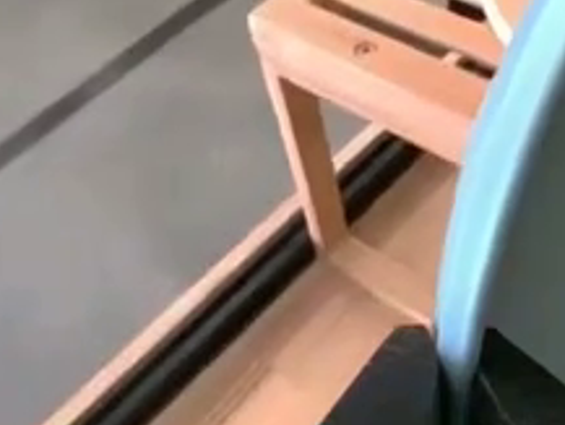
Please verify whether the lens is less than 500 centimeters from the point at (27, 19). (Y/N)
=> Y
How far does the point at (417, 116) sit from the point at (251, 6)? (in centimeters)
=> Around 194.1 centimeters
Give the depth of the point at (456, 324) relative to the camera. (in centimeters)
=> Around 9.2 centimeters
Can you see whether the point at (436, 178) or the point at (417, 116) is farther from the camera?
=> The point at (436, 178)
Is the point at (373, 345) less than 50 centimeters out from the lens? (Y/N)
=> Y
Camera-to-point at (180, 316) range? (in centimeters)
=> Around 44.9 centimeters
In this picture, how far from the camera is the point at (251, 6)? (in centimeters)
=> Around 217.9 centimeters
